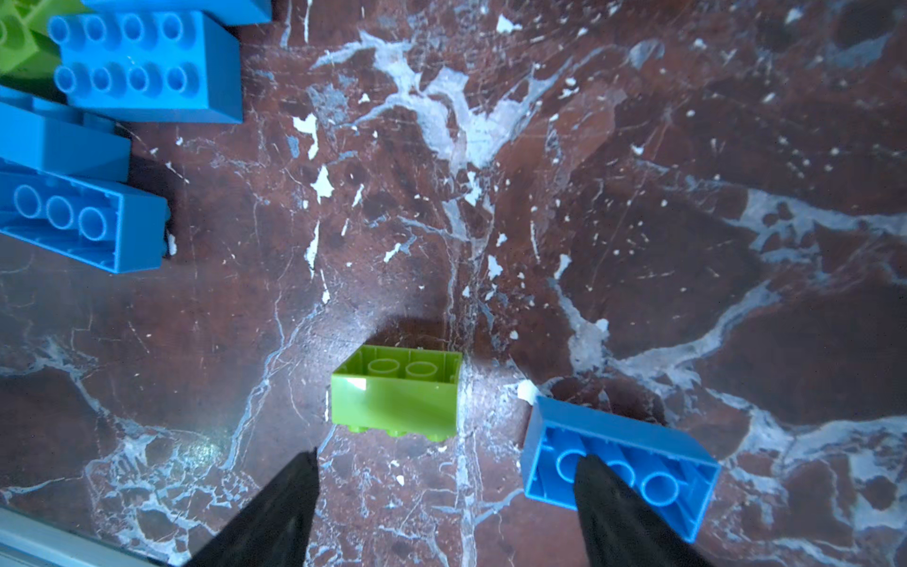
[request] Counting pixel rows from the top of the image, which of the blue lego near (80, 154) or the lime green lego near (392, 386) has the lower row index?
[reply] the blue lego
[request] In pixel coordinates with the origin at the top-left and y increasing downward, which has the larger y value: the lime green lego near (392, 386) or the blue lego near (80, 154)?
[reply] the lime green lego
[request] If the arm on the image's right takes whichever of the two is further right, which does it take, the blue lego near (80, 154) or the lime green lego near (392, 386)?
[reply] the lime green lego
[request] Laying a cloth over one half of the frame, left or right, which half leaves the blue studded plastic brick near (656, 457) covered?
[reply] right
[request] If the blue lego near (80, 154) stays put and the lime green lego near (392, 386) is nudged sideways toward it, is the lime green lego near (392, 386) nudged left or right?
[reply] left
